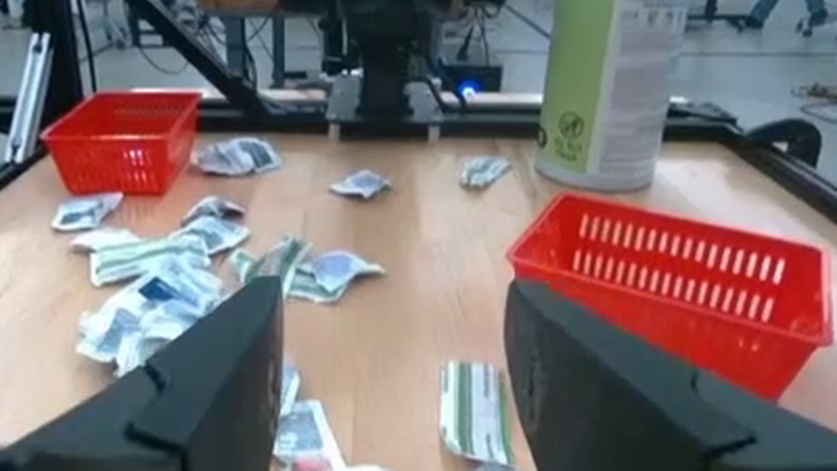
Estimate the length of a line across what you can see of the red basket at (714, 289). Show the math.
Actual size: about 16.6 cm
Edge pixels: (546, 208), (830, 341)
Size in the image = sqrt((830 - 546)^2 + (341 - 208)^2) = 314 px
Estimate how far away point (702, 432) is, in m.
0.062
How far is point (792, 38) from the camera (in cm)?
404.3
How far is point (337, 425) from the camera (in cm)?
33.3
